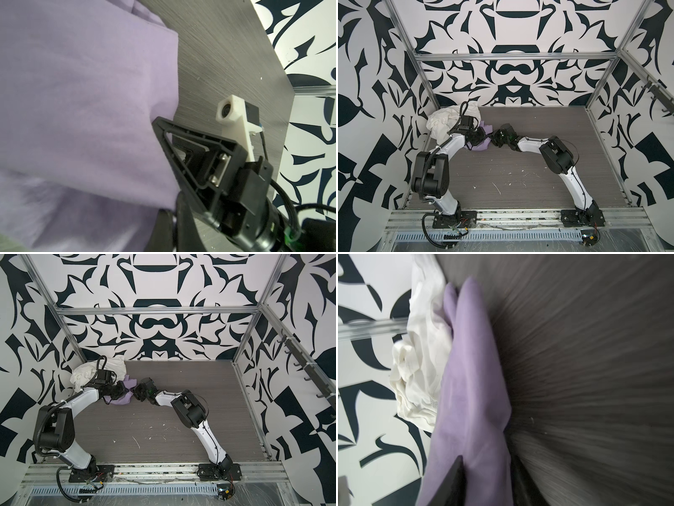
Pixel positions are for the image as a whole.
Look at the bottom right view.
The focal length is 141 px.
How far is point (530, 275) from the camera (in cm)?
7.2
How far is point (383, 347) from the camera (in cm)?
47.4
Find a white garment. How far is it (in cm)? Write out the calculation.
Position in the image: (417, 363)
Endpoints: (406, 420), (439, 265)
Apparent size = sqrt((439 - 406)^2 + (420 - 265)^2) = 158 px
True size ≈ 24.5 cm
Distance from the camera = focal length * true size / apparent size = 141 * 24.5 / 158 = 21.9 cm
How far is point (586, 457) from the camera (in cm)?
7.3
